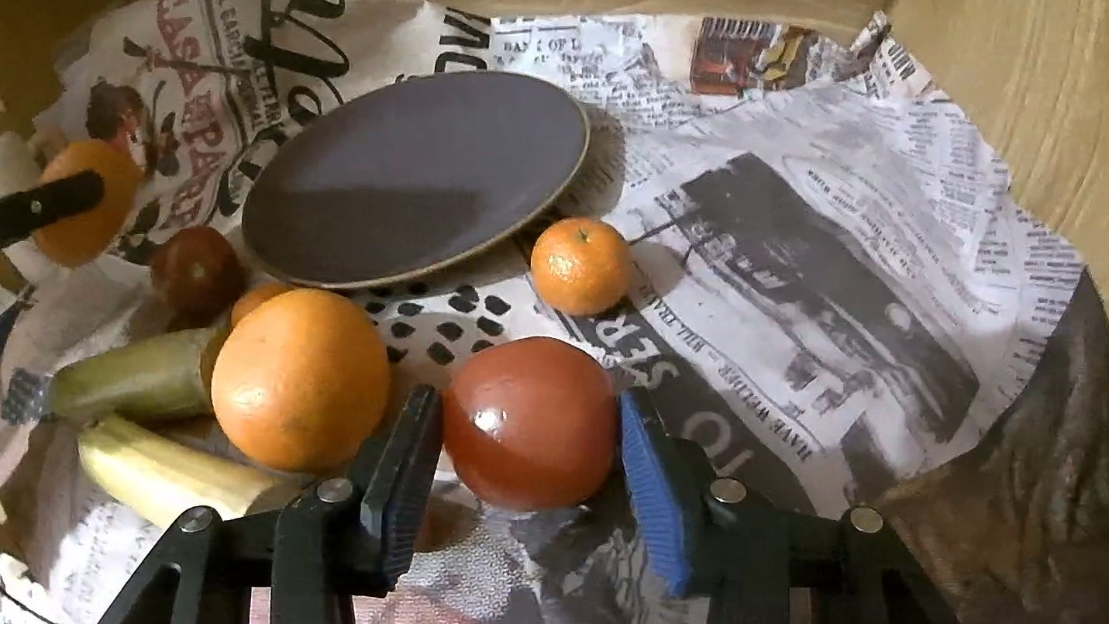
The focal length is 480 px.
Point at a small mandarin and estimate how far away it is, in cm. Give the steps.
Pixel: (581, 267)
Edge pixels: (532, 281), (630, 251)
Size in the image = sqrt((630 - 532)^2 + (281 - 251)^2) = 102 px
Physical size ≈ 3.7 cm
Depth = focal length * physical size / size in the image = 480 * 3.7 / 102 = 17.4 cm
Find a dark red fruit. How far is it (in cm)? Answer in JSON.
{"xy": [196, 263], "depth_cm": 19.3}
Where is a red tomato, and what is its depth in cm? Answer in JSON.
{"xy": [531, 423], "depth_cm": 9.9}
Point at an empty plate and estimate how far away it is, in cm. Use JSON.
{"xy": [417, 177], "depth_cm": 25.4}
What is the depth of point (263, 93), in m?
0.315
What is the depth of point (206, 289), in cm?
19.9
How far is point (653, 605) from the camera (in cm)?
9.9
